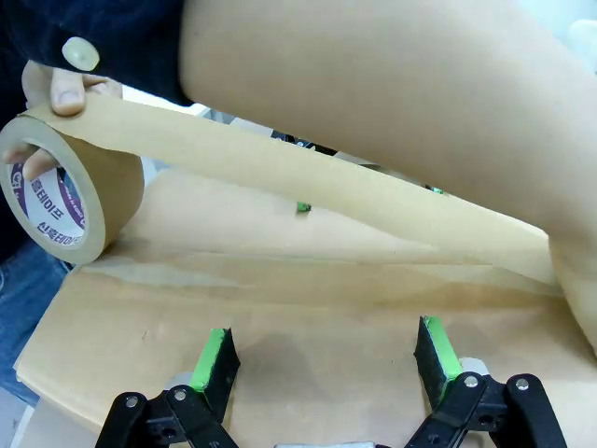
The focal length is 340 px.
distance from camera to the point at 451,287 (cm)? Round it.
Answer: 17 centimetres.
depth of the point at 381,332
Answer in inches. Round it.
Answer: 6 inches.
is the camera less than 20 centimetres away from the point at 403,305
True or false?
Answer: True.
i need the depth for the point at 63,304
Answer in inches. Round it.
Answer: 7 inches.
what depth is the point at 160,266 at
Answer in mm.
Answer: 199 millimetres.
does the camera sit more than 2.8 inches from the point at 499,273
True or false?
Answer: True.
